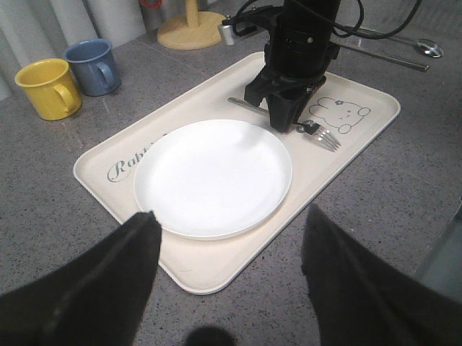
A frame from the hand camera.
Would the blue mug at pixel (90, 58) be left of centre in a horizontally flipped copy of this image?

no

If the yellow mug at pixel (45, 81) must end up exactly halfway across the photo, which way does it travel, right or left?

right

